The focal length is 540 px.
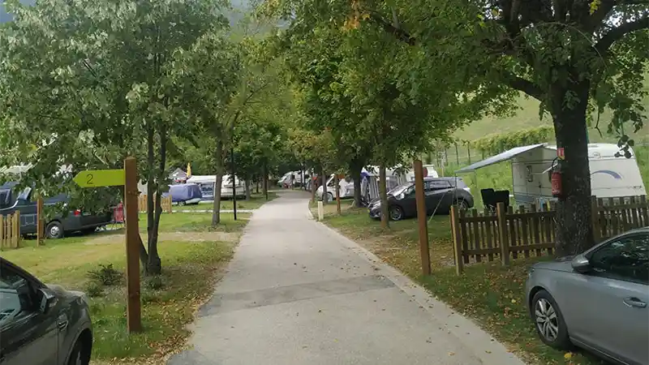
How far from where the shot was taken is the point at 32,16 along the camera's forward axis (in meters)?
8.28

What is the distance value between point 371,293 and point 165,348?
366 centimetres

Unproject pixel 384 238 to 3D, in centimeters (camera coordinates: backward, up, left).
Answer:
(-1603, -166, -180)

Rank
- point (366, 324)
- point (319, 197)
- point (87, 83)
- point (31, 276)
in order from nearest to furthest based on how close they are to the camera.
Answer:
point (31, 276), point (366, 324), point (87, 83), point (319, 197)

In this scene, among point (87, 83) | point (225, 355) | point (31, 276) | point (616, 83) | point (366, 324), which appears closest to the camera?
point (31, 276)

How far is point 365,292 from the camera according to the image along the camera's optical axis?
340 inches

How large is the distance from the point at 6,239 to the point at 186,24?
10563 millimetres

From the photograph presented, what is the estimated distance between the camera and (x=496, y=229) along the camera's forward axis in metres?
10.0

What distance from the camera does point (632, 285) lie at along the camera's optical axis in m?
4.21

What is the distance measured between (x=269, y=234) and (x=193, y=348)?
12840 millimetres

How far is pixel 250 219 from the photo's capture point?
84.7 ft

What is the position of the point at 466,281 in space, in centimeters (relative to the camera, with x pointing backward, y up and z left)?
(-867, -160, -229)

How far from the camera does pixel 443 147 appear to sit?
2534 cm

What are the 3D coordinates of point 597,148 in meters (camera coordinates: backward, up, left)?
(-17.30, 1.08, -8.79)

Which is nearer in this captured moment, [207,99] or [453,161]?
[207,99]

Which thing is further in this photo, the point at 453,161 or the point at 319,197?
the point at 453,161

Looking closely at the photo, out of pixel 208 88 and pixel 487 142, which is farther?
pixel 487 142

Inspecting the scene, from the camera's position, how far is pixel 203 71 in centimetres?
924

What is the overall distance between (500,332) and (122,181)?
193 inches

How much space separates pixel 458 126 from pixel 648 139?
67.4 ft

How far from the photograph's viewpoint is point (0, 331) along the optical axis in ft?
10.7

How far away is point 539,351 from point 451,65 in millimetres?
3657

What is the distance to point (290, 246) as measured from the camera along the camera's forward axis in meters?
14.9
